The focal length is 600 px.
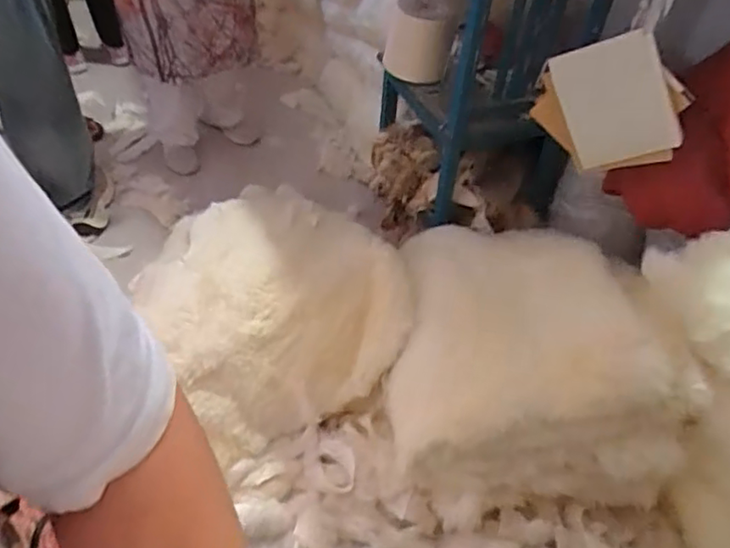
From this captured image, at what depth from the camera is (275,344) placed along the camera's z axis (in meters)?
1.245

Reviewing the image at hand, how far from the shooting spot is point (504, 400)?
1141 millimetres

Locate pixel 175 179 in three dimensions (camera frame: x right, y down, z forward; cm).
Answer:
(-57.8, -28.7, 182.0)

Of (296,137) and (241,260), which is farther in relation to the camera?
(296,137)

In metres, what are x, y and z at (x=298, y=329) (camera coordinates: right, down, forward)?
(-0.140, 0.115, 1.248)

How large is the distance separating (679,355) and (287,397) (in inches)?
29.58

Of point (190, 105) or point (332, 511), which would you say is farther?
point (190, 105)

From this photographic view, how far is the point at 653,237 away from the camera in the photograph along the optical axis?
126.3 cm

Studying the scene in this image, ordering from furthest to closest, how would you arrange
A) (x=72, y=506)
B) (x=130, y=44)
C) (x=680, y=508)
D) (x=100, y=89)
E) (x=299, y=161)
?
1. (x=100, y=89)
2. (x=299, y=161)
3. (x=130, y=44)
4. (x=680, y=508)
5. (x=72, y=506)

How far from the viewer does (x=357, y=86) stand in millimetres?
1920

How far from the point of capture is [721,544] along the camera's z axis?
1.103 meters

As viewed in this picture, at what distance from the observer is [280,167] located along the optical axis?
1891 millimetres

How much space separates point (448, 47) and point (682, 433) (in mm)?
922

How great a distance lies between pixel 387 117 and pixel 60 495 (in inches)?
60.08

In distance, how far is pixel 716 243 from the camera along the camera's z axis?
43.43 inches

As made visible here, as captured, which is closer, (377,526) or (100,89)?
(377,526)

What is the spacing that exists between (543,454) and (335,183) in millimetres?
1057

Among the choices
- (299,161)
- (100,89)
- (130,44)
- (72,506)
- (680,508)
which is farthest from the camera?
(100,89)

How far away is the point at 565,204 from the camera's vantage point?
156.2 centimetres

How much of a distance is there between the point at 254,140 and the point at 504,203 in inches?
34.26

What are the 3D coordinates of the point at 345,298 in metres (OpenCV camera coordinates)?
(-0.042, 0.051, 1.270)

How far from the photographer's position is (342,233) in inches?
55.39

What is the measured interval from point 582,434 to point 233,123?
141.6 cm
